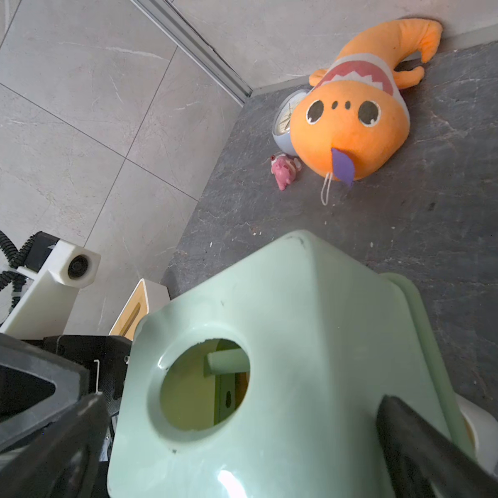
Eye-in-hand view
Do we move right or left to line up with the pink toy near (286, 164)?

Right

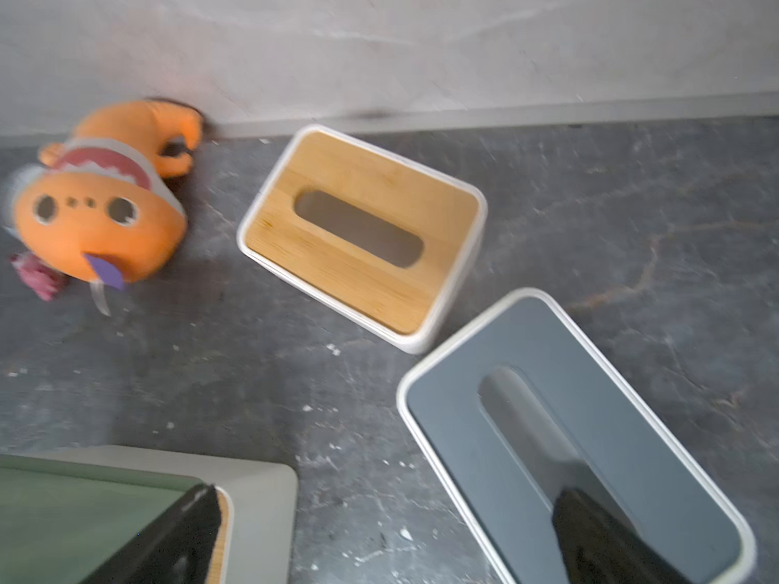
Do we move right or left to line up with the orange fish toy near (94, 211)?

Left

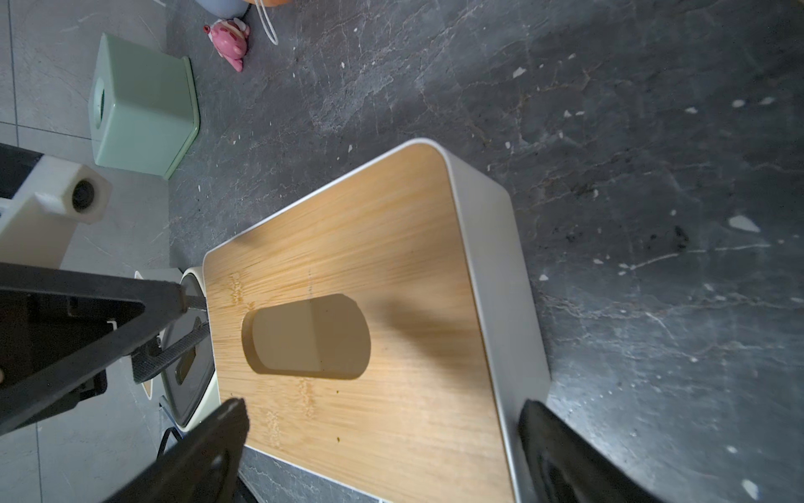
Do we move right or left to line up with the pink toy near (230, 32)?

Left

